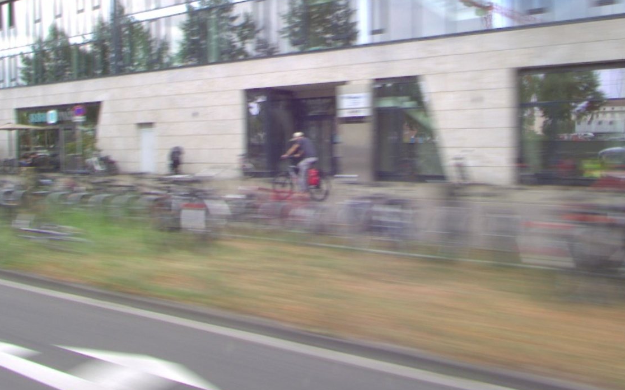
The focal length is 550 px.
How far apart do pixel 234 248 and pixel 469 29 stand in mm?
15091

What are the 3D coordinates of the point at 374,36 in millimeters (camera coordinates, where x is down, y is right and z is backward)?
(-5764, 2337, -20442)

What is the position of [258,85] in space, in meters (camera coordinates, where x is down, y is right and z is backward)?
(-4.42, -2.25, -22.72)

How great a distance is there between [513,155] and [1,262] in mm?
14889

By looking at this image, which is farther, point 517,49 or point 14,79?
point 14,79

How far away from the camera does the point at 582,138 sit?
23.8 meters

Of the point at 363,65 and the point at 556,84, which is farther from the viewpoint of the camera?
the point at 363,65

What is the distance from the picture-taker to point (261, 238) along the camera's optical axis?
8358 millimetres

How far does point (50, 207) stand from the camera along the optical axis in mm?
9798

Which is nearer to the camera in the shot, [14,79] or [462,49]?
[462,49]

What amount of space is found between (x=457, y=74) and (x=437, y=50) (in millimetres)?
1109

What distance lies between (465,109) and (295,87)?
7.48 metres

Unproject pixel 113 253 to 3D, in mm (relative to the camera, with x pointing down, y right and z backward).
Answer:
(742, -2651, -7418)

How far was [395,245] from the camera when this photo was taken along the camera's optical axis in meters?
7.39

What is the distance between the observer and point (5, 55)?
33.3m

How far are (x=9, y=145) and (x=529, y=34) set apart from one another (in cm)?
3019

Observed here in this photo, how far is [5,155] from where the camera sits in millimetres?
33648

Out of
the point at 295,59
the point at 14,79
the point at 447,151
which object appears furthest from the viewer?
the point at 14,79

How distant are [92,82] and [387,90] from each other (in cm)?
1637

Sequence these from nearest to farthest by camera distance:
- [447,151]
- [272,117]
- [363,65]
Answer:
1. [447,151]
2. [363,65]
3. [272,117]

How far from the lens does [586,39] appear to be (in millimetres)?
16017

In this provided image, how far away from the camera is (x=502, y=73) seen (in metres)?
17.4

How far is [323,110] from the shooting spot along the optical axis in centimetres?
2405
